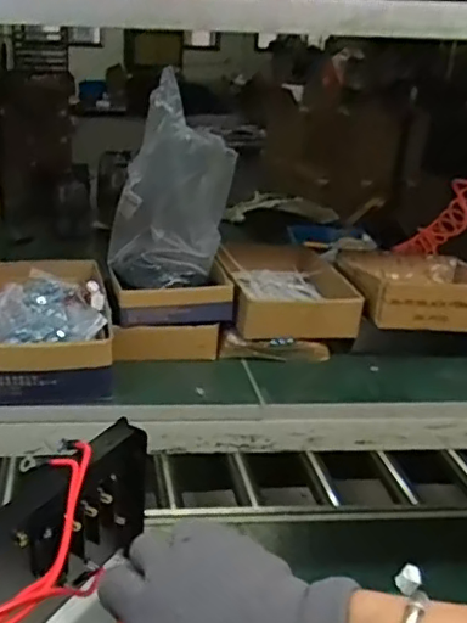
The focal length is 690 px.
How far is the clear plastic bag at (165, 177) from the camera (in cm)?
83.8
